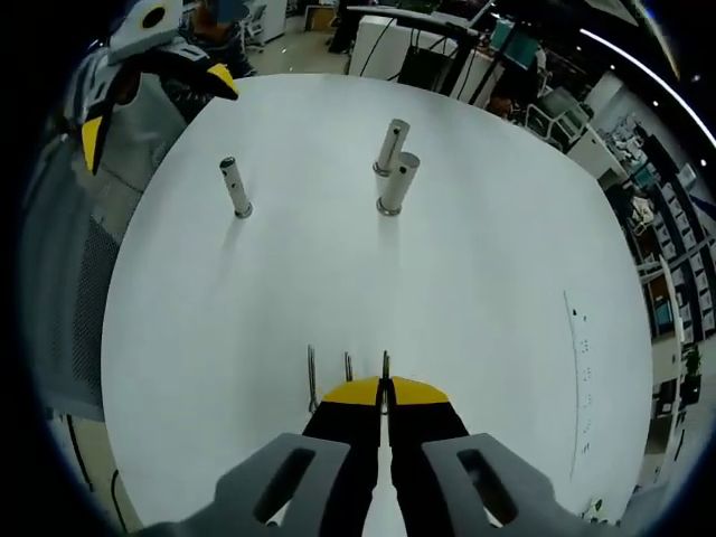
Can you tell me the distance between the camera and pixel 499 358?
19.5cm

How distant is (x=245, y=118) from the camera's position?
25.6 centimetres

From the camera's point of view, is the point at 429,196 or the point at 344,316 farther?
the point at 429,196

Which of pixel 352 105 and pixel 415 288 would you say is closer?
pixel 415 288

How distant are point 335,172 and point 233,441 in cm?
27.2

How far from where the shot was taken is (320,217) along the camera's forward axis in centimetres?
21.3

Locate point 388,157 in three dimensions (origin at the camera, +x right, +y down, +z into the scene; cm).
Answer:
(1.8, -12.3, 22.9)

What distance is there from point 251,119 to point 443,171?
0.283 m

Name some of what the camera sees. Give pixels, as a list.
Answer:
- thin cotter pin (386,363)

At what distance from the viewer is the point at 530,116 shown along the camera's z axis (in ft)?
4.376

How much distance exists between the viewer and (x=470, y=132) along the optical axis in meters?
0.345

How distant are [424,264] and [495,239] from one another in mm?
106

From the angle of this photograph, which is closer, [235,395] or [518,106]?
[235,395]

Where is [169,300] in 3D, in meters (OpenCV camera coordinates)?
(-0.180, 0.024, 0.152)

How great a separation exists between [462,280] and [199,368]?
248 mm

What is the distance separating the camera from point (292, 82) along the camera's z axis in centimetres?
31.7

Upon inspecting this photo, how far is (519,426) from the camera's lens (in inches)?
6.69

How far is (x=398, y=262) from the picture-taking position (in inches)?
8.32
